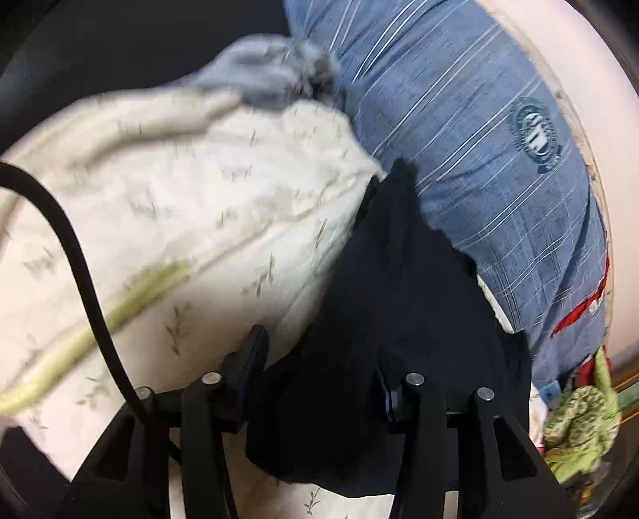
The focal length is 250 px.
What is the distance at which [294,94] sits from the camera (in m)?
0.28

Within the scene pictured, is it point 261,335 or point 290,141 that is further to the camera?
point 290,141

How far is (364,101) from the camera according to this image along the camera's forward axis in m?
0.33

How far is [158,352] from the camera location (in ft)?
0.31

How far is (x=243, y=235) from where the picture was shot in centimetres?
14.8

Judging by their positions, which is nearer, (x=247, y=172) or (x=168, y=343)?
(x=168, y=343)

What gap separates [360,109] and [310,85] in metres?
0.09

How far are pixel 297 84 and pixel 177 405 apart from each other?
36.0 centimetres

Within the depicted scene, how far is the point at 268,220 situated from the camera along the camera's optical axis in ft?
0.54

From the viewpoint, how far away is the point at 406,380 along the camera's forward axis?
78 millimetres

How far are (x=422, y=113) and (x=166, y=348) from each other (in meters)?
0.44

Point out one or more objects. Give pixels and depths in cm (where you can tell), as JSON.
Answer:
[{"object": "pale wall", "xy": [591, 80]}, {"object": "grey-blue cloth", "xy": [272, 68], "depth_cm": 21.6}, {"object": "blue striped pillow", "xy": [471, 132], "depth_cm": 31.7}, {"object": "black cable", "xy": [76, 272]}, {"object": "dark navy garment", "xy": [391, 319]}]

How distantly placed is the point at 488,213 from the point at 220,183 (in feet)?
1.49

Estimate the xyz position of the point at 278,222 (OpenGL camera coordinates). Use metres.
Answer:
(-0.026, 0.032, -0.170)

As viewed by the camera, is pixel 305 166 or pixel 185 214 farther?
pixel 305 166

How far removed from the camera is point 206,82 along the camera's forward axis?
15.8 cm

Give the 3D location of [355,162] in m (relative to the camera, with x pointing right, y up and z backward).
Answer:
(0.053, 0.144, -0.311)

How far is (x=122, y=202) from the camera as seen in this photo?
106 millimetres
